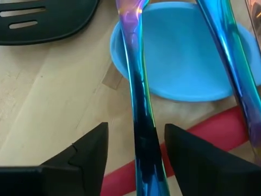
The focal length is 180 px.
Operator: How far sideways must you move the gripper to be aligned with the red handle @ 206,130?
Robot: Right 1.7 in.
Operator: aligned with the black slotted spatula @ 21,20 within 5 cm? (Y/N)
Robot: N.
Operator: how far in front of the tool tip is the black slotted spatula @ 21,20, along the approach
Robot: 2.0 in.
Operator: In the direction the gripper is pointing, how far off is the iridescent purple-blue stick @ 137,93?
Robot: 0.3 in.
